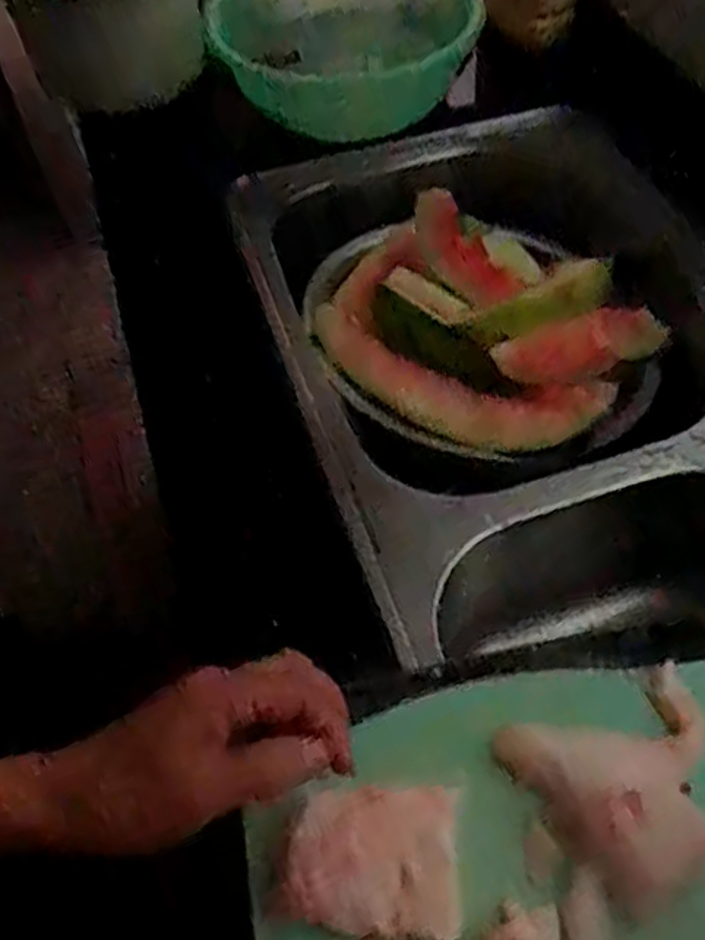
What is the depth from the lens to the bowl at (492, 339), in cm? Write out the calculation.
Opposite edges: (383, 237), (593, 431)
Actual size across the line of sight ≈ 28.6 cm
Size in the image = √((593 − 383)² + (431 − 237)²) = 286 px
Focal length ≈ 820 px
Distance from the camera = focal length × actual size ÷ size in the image = 820 × 28.6 ÷ 286 = 82.0 cm
